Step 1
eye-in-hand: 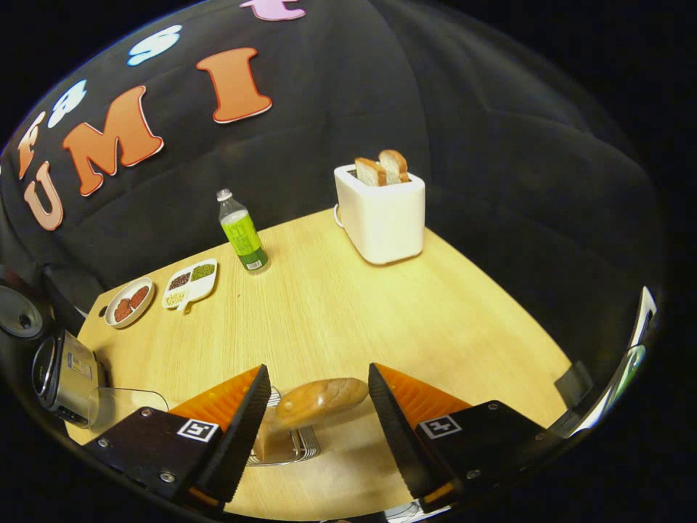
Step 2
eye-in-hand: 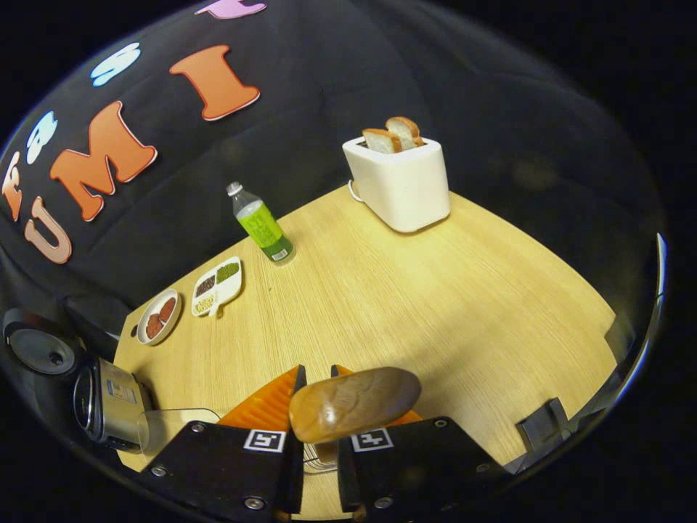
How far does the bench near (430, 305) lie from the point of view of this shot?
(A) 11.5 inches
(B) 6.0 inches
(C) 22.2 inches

(A) 11.5 inches

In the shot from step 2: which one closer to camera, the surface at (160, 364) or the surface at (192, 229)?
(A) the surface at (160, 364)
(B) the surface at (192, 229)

(A) the surface at (160, 364)

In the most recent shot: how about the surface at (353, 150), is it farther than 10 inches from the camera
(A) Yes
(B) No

(A) Yes

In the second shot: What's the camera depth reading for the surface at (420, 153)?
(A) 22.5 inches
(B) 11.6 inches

(B) 11.6 inches

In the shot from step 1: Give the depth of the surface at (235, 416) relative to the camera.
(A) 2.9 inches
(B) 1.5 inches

(A) 2.9 inches

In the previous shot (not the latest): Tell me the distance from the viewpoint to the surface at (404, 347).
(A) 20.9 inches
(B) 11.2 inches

(B) 11.2 inches

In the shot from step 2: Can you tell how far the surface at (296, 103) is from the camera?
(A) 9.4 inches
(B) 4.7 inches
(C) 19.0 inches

(C) 19.0 inches

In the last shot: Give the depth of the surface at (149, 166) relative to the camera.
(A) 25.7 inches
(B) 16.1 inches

(B) 16.1 inches

